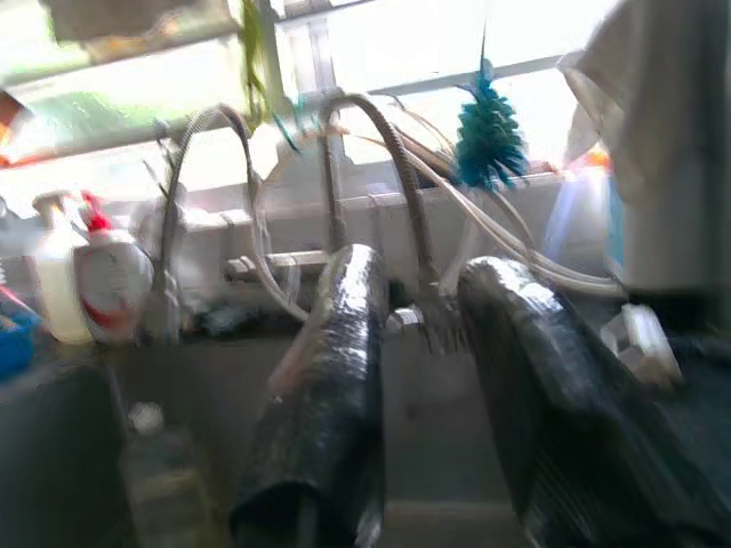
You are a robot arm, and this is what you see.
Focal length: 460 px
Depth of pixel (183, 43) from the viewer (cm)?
about 56.2 centimeters
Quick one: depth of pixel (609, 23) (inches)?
about 13.2 inches
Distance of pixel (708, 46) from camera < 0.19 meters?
no
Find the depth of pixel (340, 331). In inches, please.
about 2.6 inches
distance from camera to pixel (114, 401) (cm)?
about 57.3 centimeters
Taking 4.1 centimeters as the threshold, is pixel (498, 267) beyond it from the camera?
yes
